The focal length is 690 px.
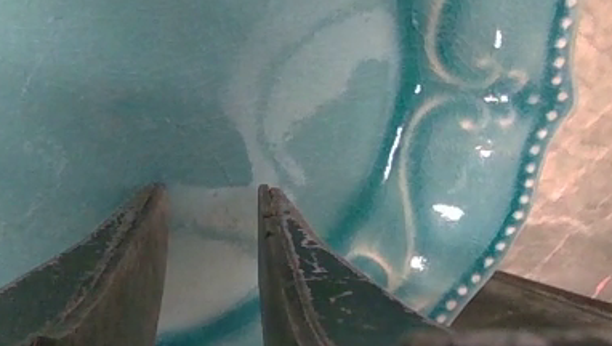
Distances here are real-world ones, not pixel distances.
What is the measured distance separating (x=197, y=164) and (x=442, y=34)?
0.202ft

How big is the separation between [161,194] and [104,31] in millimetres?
36

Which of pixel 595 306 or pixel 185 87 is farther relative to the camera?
pixel 595 306

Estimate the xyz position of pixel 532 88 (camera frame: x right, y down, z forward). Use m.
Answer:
(0.050, -0.019, 0.160)

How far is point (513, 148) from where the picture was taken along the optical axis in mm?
166

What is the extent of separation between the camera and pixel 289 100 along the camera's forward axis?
154mm

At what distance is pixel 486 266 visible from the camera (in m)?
0.178

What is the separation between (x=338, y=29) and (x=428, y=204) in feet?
0.160

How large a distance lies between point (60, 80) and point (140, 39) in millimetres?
18

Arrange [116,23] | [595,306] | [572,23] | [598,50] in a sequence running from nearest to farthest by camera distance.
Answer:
[116,23] < [572,23] < [595,306] < [598,50]

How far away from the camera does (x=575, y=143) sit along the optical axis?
24.0 centimetres

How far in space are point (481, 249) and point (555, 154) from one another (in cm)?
7.8

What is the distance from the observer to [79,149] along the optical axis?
5.64 inches

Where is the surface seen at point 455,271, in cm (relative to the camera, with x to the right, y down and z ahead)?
(3.6, 2.4, 17.7)

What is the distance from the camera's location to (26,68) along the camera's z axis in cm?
13.2

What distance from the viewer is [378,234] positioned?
174mm

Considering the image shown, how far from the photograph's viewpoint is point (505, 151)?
0.545 feet

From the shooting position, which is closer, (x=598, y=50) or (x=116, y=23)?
(x=116, y=23)

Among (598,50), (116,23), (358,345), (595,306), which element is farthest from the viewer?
(598,50)

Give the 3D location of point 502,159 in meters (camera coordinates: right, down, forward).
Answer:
(0.045, -0.004, 0.167)

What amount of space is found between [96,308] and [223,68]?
0.076 metres

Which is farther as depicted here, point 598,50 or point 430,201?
point 598,50

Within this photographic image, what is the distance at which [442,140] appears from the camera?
0.543 ft
